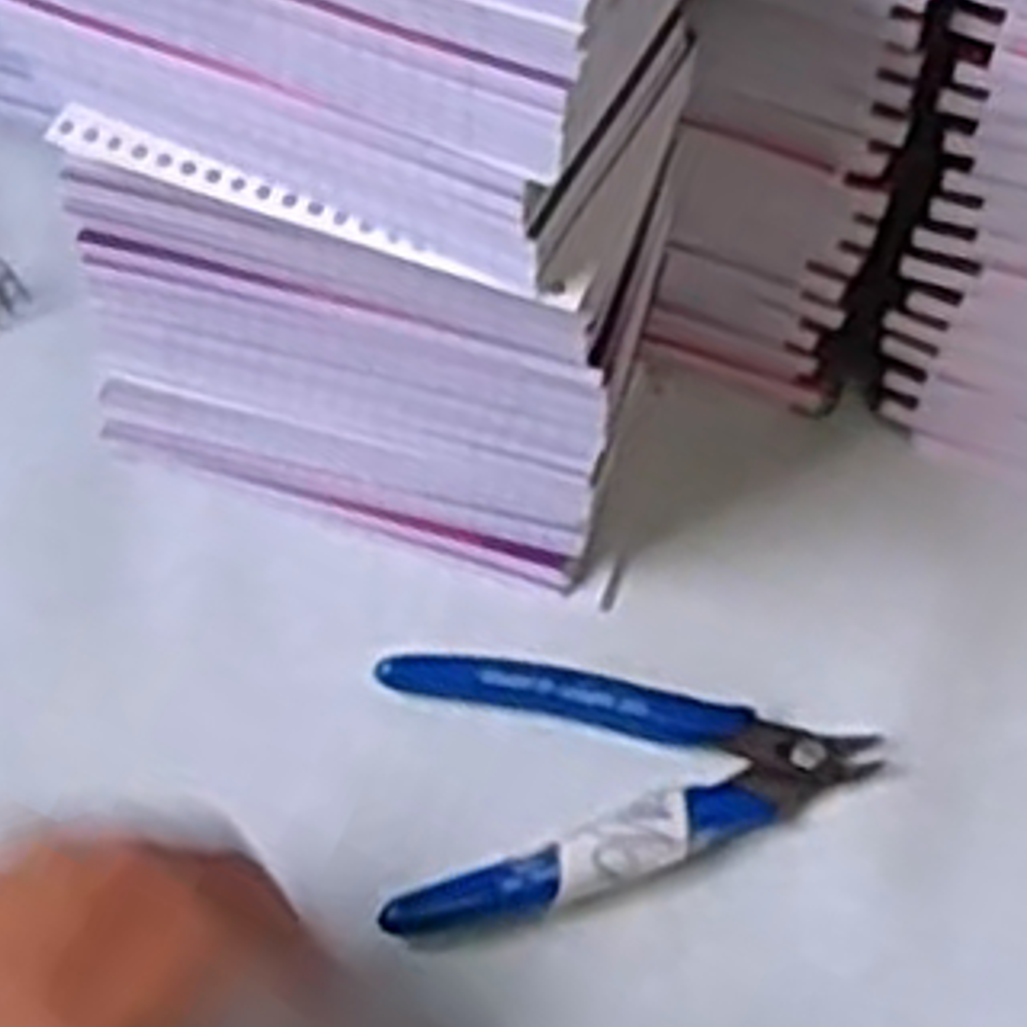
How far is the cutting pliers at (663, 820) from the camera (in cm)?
47.6
